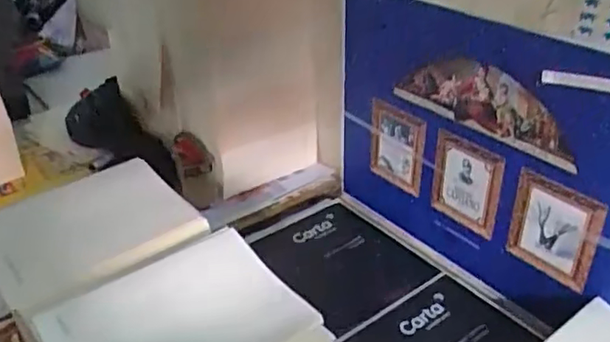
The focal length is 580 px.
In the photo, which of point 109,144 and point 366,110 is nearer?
point 366,110

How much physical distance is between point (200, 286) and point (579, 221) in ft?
1.776

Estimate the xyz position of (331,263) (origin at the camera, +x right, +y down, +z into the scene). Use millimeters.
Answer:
(49, 171, 1074)

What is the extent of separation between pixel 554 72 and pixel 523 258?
1.001 feet

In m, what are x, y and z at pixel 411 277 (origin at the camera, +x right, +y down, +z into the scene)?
(0.188, 0.189, 1.028)

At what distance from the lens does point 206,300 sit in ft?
1.922

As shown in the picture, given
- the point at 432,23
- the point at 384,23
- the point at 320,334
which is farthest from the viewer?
the point at 384,23

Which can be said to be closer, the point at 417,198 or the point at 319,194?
the point at 417,198

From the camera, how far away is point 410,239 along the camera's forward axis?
109.8 cm

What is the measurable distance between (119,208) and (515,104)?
57.3 cm

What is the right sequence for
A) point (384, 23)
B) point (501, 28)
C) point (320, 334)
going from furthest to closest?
point (384, 23) → point (501, 28) → point (320, 334)

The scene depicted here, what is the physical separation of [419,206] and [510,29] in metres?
0.382

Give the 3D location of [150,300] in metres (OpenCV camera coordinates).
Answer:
(-0.154, 0.129, 0.579)

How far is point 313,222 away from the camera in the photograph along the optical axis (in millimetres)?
1181

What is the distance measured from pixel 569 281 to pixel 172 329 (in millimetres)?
602

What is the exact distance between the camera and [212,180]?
1147 millimetres

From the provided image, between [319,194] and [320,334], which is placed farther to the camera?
[319,194]

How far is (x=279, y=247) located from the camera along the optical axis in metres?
1.103

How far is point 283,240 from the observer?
1125 millimetres

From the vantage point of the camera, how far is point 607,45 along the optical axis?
71.9cm

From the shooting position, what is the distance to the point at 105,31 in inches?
86.97

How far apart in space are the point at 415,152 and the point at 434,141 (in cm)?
5.2

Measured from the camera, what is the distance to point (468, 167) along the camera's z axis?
3.112 feet
